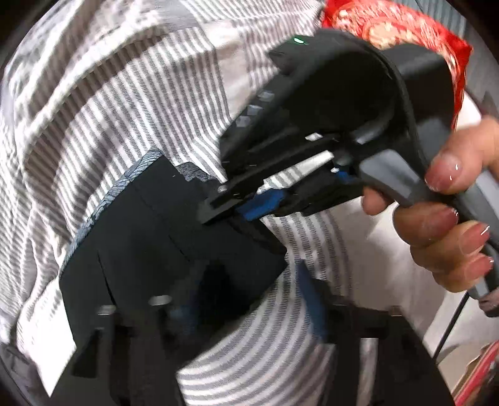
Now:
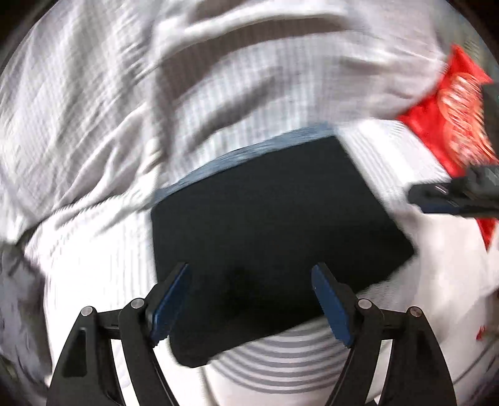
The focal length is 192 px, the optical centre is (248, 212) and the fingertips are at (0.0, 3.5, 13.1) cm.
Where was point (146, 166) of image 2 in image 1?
[56, 250]
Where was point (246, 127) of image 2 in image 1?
[106, 186]
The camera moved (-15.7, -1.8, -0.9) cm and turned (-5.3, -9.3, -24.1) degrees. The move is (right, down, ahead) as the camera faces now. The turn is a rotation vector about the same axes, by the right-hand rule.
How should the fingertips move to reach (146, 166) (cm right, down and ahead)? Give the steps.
Match in image 1: (56, 250)
Lens distortion: too large to triangulate
Estimated depth ≈ 29.5 cm
Right of the camera ≈ -17.9 cm
Down from the camera ≈ -8.0 cm
Offset = (right, down, depth) - fingertips = (-17.9, -8.0, 29.5) - (0.0, 3.5, 13.1) = (-17.9, -11.5, 16.4) cm
Would closing now pinch that exact spot? no
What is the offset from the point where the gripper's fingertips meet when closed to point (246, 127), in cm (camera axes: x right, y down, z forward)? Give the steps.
Match in image 1: (106, 186)
Lens distortion: too large to triangulate
Estimated depth ≈ 30.7 cm
Right of the camera ≈ -0.4 cm
Down from the camera ≈ -14.5 cm
Offset = (right, down, depth) - fingertips = (-0.4, -14.5, 30.7) - (0.0, 3.5, 13.1) = (-0.4, -18.0, 17.6) cm
Would closing now pinch that exact spot? no
